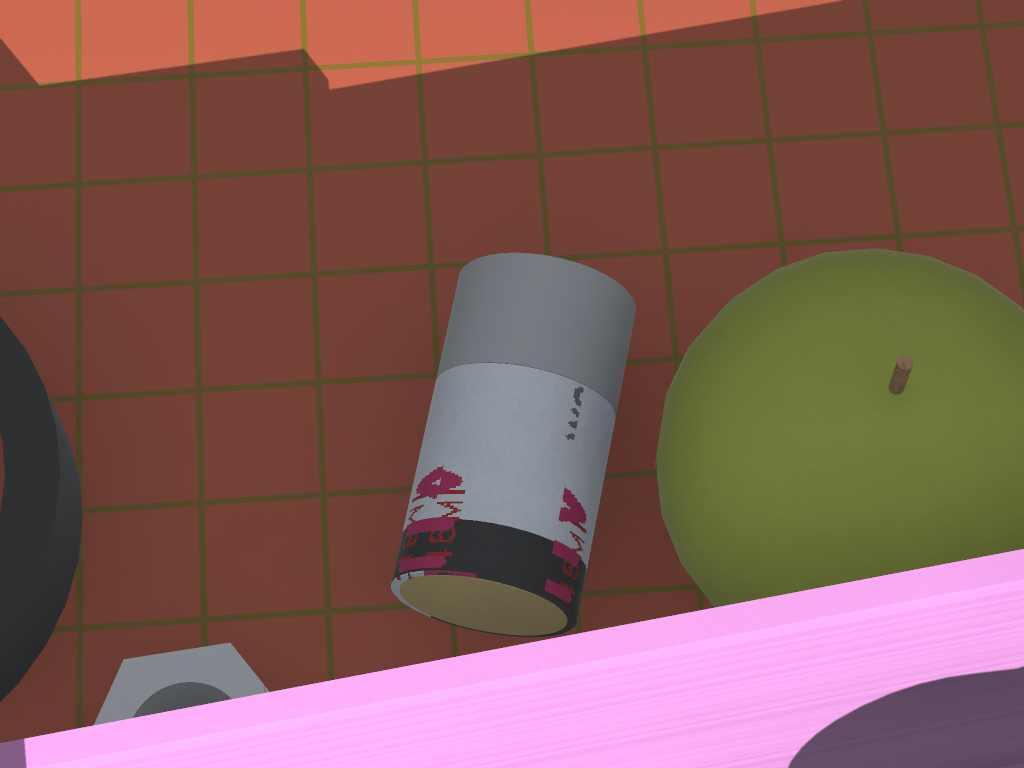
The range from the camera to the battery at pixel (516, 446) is 429mm.
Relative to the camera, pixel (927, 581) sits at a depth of 329mm.
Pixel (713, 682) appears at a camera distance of 346mm.
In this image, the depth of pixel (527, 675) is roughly 325mm.
